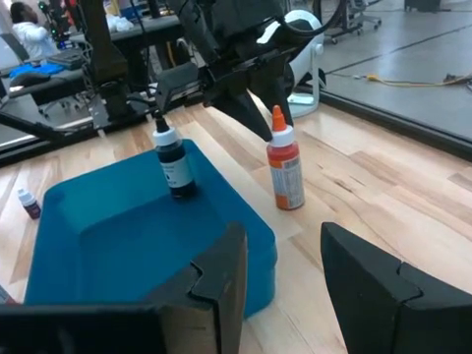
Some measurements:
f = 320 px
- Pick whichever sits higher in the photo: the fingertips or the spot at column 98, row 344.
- In the photo, the fingertips appear higher than the spot at column 98, row 344.
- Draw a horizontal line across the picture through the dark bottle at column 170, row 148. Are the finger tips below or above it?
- The finger tips appear below the dark bottle at column 170, row 148 in the picture.
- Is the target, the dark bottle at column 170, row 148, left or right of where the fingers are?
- Should be left.
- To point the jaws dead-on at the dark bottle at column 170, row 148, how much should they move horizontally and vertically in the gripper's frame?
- Move 0.113 metres left and 0.047 metres down.
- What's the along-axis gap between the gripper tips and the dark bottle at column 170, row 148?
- About 0.282 metres along the axis.
